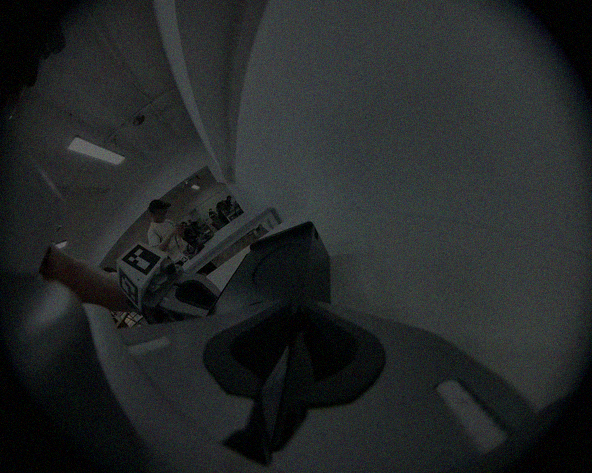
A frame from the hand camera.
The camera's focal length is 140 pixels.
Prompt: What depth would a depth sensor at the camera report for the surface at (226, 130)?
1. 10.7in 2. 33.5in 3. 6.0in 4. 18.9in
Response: 2.

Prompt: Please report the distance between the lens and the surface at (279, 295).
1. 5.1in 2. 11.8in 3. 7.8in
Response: 1.

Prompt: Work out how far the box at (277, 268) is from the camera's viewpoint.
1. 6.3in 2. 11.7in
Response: 1.

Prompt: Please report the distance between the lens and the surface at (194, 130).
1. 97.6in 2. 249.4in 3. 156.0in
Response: 1.

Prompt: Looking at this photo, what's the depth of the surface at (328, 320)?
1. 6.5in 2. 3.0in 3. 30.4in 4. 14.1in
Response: 2.

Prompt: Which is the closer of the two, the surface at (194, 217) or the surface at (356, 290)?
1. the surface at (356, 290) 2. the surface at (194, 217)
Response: 1.

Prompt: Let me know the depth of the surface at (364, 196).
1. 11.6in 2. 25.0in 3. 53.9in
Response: 1.

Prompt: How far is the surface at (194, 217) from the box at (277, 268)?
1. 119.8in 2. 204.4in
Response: 2.

